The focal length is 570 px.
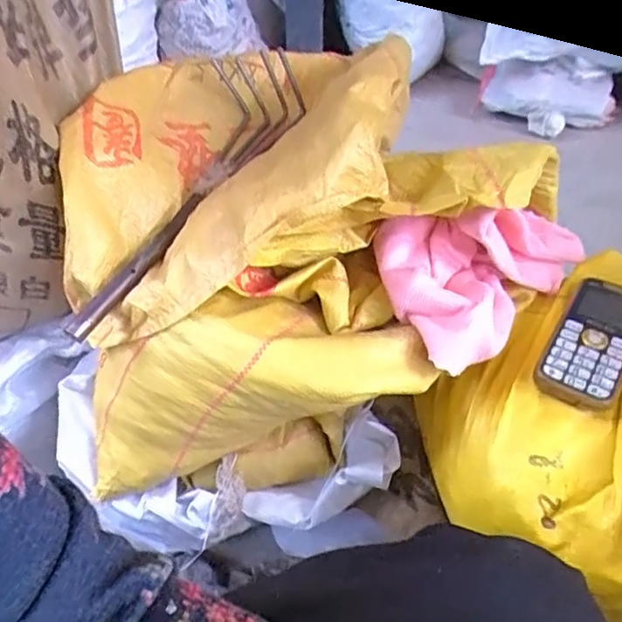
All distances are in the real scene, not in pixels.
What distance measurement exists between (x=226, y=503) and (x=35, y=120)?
353 millimetres

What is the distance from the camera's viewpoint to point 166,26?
5.055 feet

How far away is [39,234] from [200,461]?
0.245 m

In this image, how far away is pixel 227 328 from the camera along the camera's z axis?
42.6cm

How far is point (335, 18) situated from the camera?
4.314 feet

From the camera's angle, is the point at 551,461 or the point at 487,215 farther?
the point at 487,215

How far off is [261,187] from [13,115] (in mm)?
193

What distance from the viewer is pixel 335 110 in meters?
0.458

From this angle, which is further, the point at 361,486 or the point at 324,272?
the point at 361,486

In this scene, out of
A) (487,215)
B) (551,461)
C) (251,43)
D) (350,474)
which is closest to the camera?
(551,461)

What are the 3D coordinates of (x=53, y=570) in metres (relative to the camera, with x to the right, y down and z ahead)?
(-0.111, 0.112, 0.245)

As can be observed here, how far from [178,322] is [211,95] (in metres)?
0.254

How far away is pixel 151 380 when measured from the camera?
45.4 centimetres

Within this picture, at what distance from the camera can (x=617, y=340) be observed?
1.495ft

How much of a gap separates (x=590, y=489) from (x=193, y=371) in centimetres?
30.1

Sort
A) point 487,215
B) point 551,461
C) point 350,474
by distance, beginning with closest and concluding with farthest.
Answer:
point 551,461 → point 487,215 → point 350,474

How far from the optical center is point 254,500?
0.523 m

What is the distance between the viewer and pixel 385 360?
0.445 metres

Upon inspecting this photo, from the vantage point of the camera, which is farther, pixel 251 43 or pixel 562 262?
pixel 251 43

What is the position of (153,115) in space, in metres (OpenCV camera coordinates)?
(-0.145, -0.180, 0.524)

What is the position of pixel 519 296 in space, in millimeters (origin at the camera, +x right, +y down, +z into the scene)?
(186, -13, 508)

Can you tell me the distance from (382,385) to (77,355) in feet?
1.132

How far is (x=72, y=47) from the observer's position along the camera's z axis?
0.517 metres
